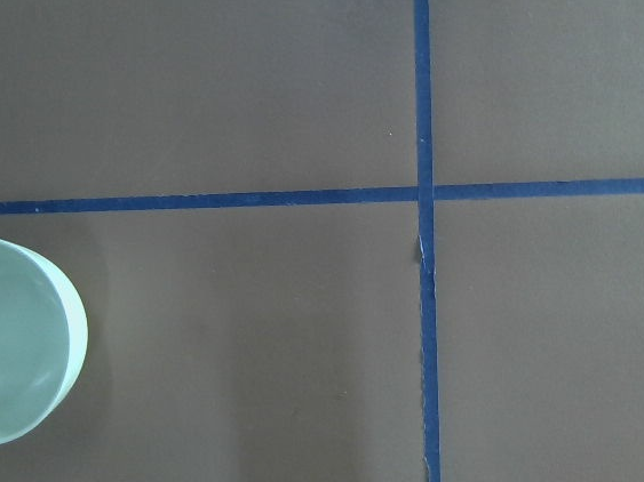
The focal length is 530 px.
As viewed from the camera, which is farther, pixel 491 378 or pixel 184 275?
pixel 184 275

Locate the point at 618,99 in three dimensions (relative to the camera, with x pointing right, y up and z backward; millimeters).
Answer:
(194, 93, -349)

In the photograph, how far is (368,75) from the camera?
368 millimetres

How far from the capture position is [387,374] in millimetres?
363

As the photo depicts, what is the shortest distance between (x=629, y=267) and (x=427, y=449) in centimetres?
17.9

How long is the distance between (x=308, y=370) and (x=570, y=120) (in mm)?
244

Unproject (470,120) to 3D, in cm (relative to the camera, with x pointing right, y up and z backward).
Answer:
(10.1, 8.2, -36.0)

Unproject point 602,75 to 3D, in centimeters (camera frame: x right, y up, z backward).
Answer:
(18.5, 10.9, -35.1)

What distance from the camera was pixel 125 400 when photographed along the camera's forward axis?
0.385 meters

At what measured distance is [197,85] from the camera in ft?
1.255

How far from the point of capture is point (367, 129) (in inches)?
14.48

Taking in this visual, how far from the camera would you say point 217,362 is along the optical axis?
0.377 metres

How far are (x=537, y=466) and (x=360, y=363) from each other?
132 mm

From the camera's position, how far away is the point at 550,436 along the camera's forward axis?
351 millimetres

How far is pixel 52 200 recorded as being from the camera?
0.395 meters

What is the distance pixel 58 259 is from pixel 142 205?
78mm

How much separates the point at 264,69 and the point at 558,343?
0.275 metres

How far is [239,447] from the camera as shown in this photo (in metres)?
0.374

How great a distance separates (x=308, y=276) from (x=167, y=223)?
4.35 inches

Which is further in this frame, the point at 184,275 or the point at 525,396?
the point at 184,275

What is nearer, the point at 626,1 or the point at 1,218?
the point at 626,1
